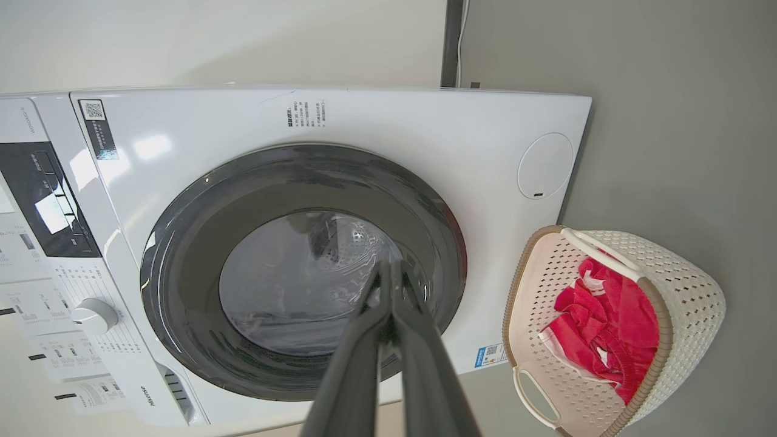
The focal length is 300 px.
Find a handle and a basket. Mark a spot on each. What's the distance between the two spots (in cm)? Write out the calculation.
Handle: at (621, 264), depth: about 30.6 cm
Basket: at (683, 293), depth: about 29.9 cm
Gap in the image plane: about 6.9 cm
Depth gap = 30.6 - 29.9 = 0.7 cm
Total distance = sqrt(gap in the image plane^2 + depth gap^2) = sqrt(6.9^2 + 0.7^2) = 6.9 cm
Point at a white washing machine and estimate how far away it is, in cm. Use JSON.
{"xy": [217, 204], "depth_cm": 35.8}
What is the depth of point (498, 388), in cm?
84.6
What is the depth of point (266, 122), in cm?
36.5
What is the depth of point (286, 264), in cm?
46.4
